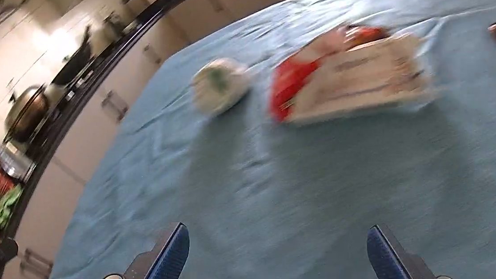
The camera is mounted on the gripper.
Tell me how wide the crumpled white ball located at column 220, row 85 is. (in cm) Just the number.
7.3

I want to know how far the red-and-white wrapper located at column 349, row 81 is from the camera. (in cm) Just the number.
20.0

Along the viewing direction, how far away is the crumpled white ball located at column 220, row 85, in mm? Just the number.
291

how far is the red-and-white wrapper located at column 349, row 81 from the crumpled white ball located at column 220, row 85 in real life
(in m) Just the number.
0.150

